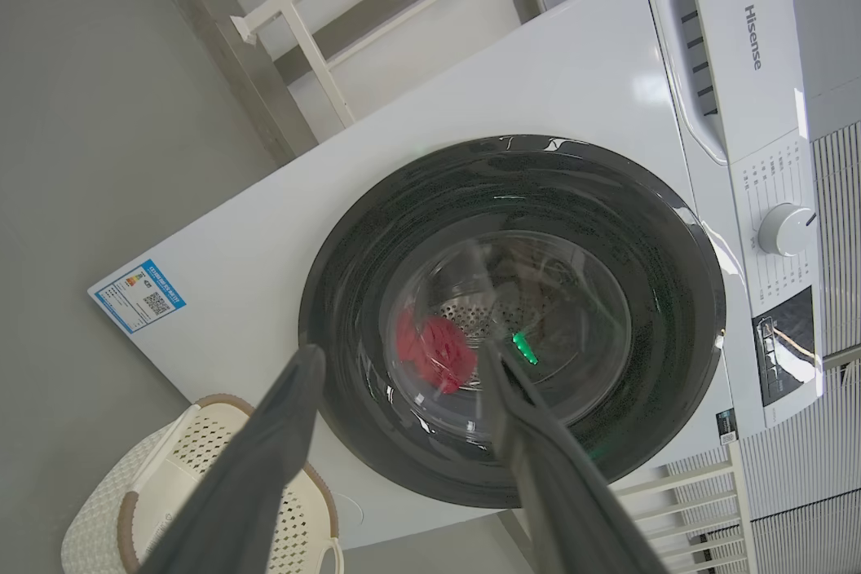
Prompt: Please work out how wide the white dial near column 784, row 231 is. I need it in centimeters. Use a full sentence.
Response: A gripper closing on the white dial near column 784, row 231 needs an opening of about 4.5 cm.

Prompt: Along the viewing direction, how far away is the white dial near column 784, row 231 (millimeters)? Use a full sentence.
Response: Looking through the camera, the white dial near column 784, row 231 is about 379 mm away.

